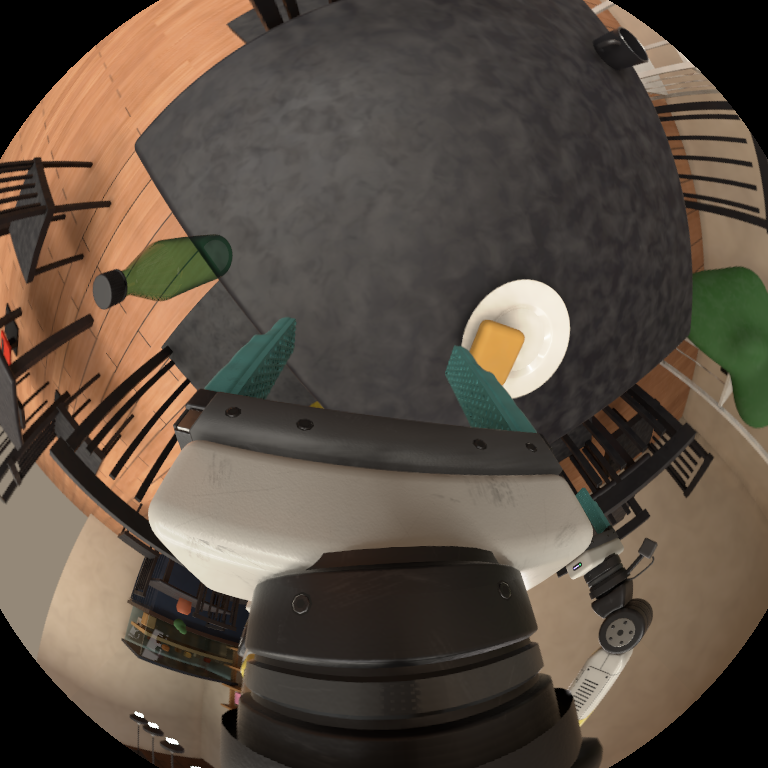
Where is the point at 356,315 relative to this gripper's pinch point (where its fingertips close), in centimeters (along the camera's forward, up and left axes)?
(20.0, 7.5, 3.4)

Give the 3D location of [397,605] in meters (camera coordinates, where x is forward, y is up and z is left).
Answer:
(0.027, -0.030, -0.002)

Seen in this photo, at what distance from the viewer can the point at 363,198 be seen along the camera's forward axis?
29.7 cm

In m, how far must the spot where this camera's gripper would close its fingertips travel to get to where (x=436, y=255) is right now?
0.239

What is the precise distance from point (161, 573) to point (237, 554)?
4816 millimetres

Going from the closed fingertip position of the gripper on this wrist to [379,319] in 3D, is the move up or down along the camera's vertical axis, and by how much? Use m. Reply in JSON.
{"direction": "up", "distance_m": 0.070}

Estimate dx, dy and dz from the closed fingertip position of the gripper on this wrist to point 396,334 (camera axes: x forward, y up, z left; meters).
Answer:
(0.220, 0.050, -0.026)

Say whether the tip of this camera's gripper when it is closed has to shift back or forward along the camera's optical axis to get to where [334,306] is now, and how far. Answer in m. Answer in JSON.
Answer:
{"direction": "forward", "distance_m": 0.190}

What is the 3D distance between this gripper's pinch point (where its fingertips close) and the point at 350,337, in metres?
0.226

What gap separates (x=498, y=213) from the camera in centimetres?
31.3

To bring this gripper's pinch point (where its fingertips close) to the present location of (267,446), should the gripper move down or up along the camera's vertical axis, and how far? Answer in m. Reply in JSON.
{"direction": "down", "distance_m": 0.041}

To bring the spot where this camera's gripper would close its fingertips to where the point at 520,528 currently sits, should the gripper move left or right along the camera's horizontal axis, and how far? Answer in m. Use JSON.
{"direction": "right", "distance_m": 0.038}

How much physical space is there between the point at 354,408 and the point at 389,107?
487 millimetres

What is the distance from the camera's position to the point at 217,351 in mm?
687

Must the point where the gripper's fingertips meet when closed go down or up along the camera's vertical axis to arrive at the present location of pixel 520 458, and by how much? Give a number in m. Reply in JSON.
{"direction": "down", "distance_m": 0.049}

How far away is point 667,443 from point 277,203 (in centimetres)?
92.5

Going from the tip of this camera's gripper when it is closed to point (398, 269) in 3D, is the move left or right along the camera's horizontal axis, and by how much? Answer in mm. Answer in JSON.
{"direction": "right", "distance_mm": 27}

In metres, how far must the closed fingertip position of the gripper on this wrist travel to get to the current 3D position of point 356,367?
0.247

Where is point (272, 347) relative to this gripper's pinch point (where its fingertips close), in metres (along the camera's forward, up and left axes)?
(-0.057, -0.007, 0.050)

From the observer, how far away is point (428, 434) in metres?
0.075
